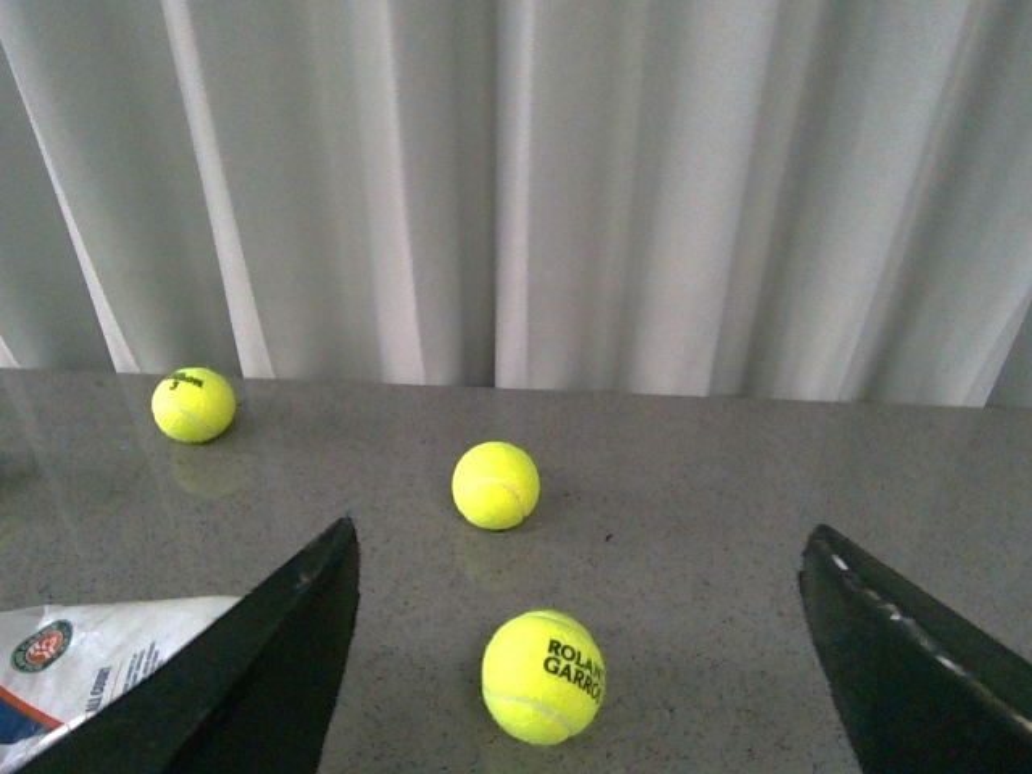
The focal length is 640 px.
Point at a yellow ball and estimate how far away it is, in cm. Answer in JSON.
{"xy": [542, 676], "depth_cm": 32.4}
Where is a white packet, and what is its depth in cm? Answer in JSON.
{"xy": [70, 660], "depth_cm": 32.7}
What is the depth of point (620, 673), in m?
0.397
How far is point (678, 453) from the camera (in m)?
0.612
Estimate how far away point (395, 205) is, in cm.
60.6
